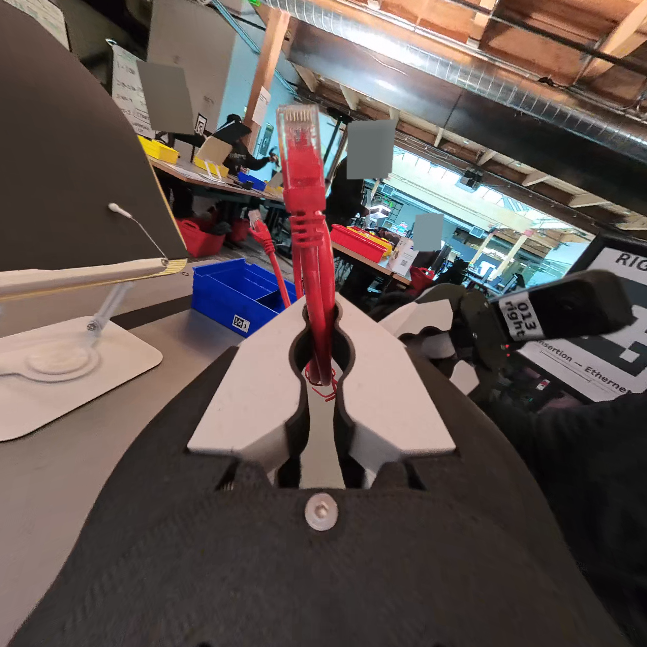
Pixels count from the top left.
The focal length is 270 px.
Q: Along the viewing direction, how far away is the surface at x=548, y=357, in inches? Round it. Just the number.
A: 24
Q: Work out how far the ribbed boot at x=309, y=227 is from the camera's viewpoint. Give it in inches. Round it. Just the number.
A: 3
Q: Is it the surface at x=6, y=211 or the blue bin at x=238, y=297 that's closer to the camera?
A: surface at x=6, y=211
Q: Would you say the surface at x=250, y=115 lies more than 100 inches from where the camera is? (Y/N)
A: Y
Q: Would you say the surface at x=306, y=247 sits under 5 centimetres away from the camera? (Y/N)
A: N
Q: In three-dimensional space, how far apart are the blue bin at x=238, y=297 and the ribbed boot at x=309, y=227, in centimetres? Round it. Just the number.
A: 53
